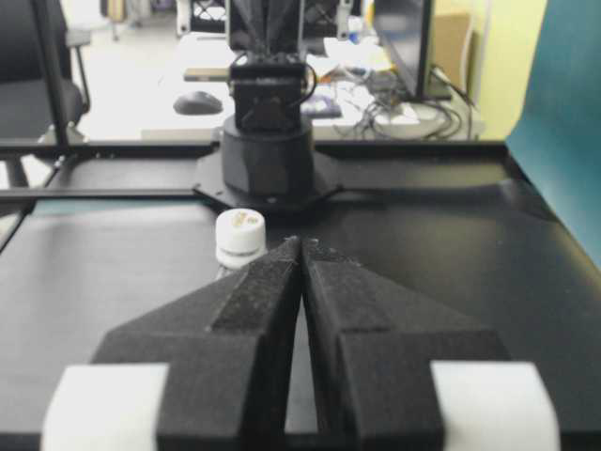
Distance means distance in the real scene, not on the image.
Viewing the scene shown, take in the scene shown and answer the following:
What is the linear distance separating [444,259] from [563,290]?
12.5cm

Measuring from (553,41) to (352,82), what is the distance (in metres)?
0.568

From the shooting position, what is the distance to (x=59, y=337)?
0.564m

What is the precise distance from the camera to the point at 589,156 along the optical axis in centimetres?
68.2

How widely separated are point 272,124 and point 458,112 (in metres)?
0.588

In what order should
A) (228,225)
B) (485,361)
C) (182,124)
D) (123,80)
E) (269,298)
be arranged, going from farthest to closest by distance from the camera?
(123,80)
(182,124)
(228,225)
(269,298)
(485,361)

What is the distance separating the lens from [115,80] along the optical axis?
3.525m

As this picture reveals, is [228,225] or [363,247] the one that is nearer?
[228,225]

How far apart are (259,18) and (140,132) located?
0.461 meters

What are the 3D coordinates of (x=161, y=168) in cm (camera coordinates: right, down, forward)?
(-18.9, -9.2, 85.0)

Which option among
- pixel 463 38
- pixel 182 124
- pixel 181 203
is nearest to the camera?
pixel 181 203

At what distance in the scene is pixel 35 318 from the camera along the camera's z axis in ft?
1.912

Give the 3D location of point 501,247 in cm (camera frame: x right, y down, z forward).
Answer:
(23.6, 1.5, 70.2)

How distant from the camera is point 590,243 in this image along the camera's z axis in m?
0.678

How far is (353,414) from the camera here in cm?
8.1

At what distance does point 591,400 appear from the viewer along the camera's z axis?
19.46 inches

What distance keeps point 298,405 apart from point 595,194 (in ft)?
1.352

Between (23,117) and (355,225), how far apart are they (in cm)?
130.9

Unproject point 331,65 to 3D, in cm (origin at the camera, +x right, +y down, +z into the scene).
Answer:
(7.7, -37.9, 136.5)

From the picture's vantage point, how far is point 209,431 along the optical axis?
0.257ft

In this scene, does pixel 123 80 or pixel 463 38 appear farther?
pixel 123 80

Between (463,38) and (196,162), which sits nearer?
(196,162)

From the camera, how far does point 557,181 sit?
0.750 m
